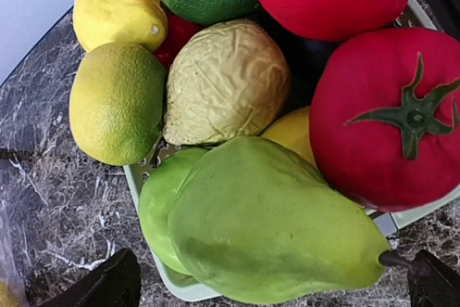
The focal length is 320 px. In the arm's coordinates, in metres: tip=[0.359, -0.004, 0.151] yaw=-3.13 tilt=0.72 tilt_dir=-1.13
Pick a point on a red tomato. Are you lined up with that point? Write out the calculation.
Red tomato: pixel (361, 152)
Spot straight below the gripper: (274, 272)
Error right in the image: about 0.025 m
Error up in the image: about 0.040 m
Image right, in the arm's axes = (cos(yaw), sin(yaw)) = (cos(-3.13), sin(-3.13)) = (-1.000, -0.012)
Image up, in the arm's axes = (-sin(yaw), cos(yaw)) = (0.012, -1.000)
Move = error right * image right + error up * image up = 0.025 * (-1.000, -0.012) + 0.040 * (0.012, -1.000) = (-0.025, -0.040) m
Target = tip + move = (0.359, -0.004) + (-0.025, -0.040) = (0.334, -0.044) m
Length of the move = sqrt((-0.025)^2 + (-0.040)^2) = 0.047 m
Lined up (within 0.02 m)? 0.047 >= 0.02, so no
